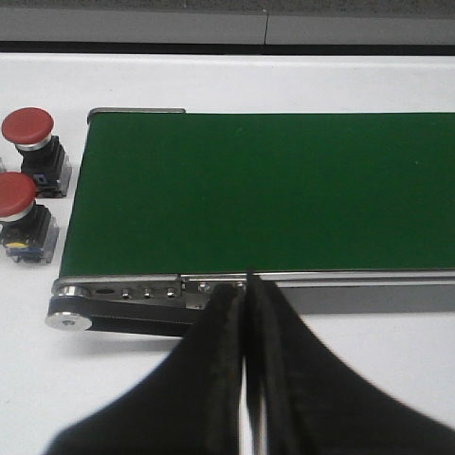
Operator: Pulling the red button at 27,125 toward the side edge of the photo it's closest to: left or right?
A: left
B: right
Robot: A
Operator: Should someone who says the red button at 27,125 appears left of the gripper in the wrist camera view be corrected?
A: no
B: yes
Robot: A
